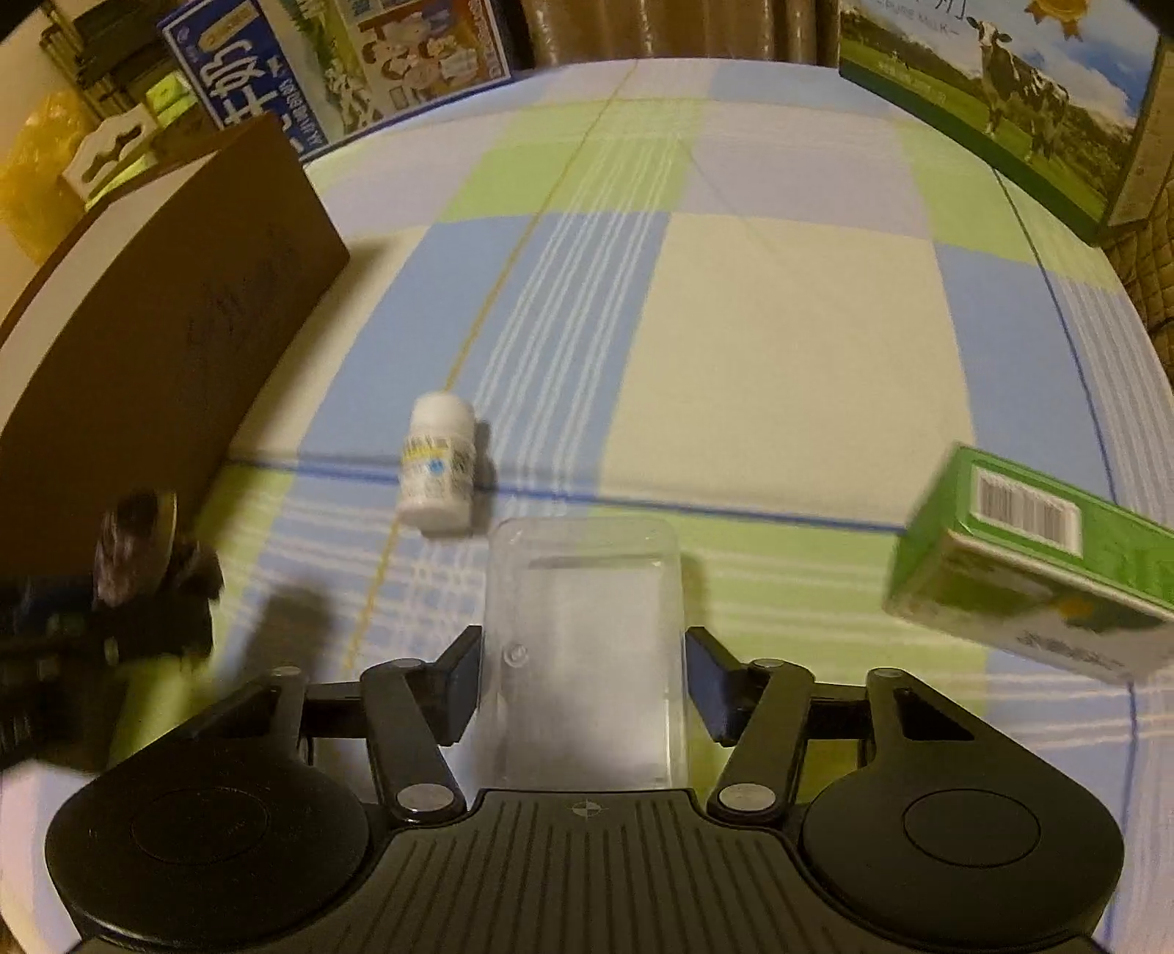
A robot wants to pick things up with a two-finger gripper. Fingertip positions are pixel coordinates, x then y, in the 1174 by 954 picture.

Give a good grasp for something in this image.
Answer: [[395, 478], [506, 465]]

